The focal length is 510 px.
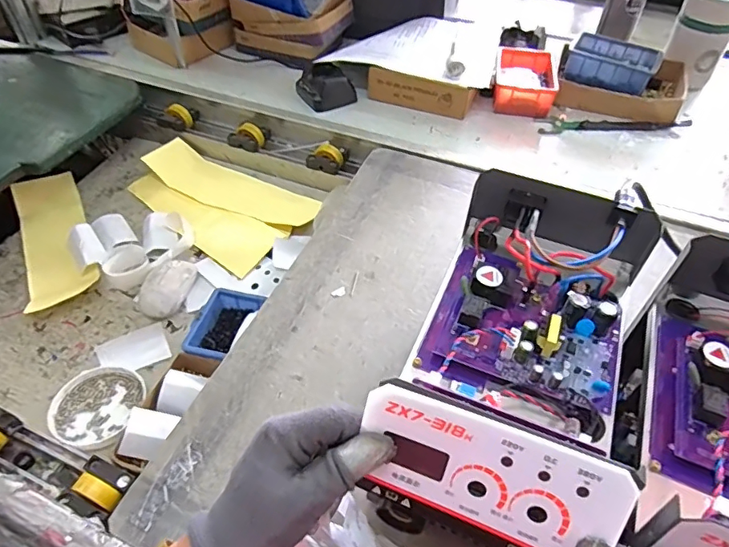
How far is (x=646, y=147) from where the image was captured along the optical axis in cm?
78.2

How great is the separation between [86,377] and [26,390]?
0.224ft

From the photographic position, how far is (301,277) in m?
0.60

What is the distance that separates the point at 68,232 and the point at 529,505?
0.72 meters

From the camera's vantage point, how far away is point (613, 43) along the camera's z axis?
0.89 metres

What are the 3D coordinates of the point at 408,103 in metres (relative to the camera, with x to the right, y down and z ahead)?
(0.073, -0.282, 0.844)

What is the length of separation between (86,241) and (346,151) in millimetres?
404

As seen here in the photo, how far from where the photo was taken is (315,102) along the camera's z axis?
0.83 m

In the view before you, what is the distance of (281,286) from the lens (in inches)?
23.25

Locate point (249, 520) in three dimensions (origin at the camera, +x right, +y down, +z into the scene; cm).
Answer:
(-6.3, 13.5, 27.8)

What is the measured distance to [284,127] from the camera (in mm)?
857

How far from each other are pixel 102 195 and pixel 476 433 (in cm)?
75.1

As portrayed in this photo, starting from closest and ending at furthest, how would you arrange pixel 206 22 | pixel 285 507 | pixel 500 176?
pixel 285 507 → pixel 500 176 → pixel 206 22

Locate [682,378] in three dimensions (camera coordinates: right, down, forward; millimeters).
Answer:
(226, 75, 362)

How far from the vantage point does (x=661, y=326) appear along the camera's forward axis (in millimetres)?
404

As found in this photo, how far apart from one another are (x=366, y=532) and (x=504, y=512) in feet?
0.35

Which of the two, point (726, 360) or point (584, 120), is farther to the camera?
point (584, 120)

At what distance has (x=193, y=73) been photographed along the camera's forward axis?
921mm

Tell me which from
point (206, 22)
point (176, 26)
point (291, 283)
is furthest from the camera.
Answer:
point (206, 22)

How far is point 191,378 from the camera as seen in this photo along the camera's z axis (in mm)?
569

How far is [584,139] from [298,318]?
548 millimetres

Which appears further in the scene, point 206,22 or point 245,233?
point 206,22

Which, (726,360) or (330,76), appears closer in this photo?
(726,360)
